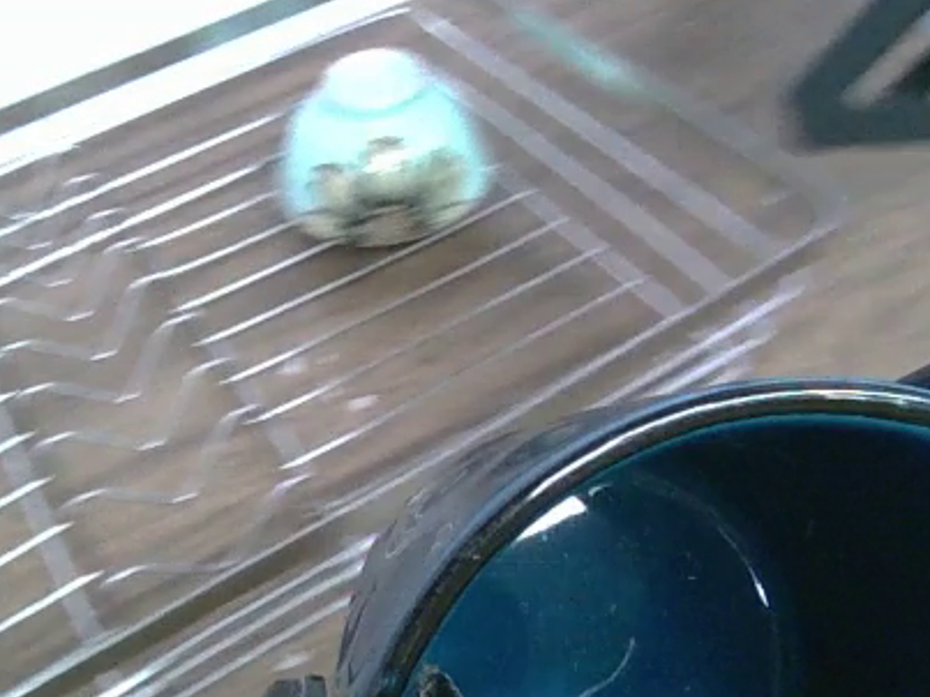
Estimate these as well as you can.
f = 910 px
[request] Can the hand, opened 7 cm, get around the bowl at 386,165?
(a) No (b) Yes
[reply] (a) No
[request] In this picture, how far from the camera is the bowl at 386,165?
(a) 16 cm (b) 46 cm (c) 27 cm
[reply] (b) 46 cm
